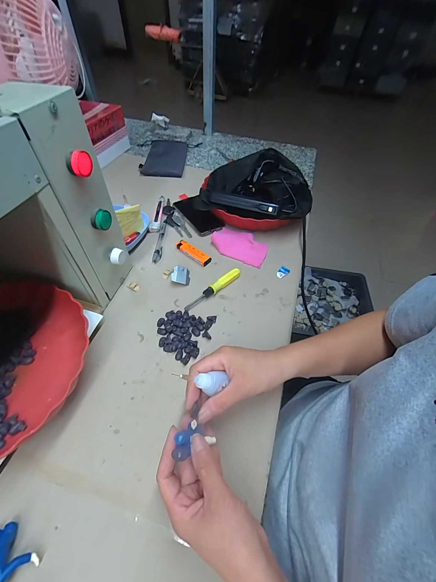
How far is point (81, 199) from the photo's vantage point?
1.063 ft

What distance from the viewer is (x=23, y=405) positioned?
1.041 ft

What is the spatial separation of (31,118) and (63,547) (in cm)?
42.4

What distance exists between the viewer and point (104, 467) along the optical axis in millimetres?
297

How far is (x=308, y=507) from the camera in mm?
256

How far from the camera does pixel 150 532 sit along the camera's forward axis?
265 mm

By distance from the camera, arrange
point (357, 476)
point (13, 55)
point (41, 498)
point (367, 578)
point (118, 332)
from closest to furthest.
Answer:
point (367, 578) → point (357, 476) → point (41, 498) → point (118, 332) → point (13, 55)

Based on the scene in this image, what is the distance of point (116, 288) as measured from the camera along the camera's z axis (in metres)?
0.455

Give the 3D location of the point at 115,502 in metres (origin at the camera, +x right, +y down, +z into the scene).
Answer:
(-0.113, 0.234, 0.280)

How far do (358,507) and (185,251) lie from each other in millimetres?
445

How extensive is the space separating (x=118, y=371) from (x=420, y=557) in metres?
0.347

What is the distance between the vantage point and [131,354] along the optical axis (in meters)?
0.384

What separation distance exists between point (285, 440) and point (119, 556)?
0.226 meters

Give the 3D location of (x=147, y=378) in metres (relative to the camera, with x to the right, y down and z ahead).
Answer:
(-0.101, 0.125, 0.363)

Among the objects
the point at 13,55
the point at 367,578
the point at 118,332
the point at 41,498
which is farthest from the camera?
the point at 13,55

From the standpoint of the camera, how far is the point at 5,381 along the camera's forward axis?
0.329 meters

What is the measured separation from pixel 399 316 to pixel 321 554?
26.4 centimetres

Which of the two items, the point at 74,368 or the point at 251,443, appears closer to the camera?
the point at 251,443

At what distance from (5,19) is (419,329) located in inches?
37.75

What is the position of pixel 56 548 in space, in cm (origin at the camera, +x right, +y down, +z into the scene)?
(-16.3, 26.0, 25.6)

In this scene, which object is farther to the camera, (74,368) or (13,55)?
(13,55)

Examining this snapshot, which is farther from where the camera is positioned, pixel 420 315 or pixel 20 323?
pixel 20 323

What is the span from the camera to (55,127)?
0.264 meters
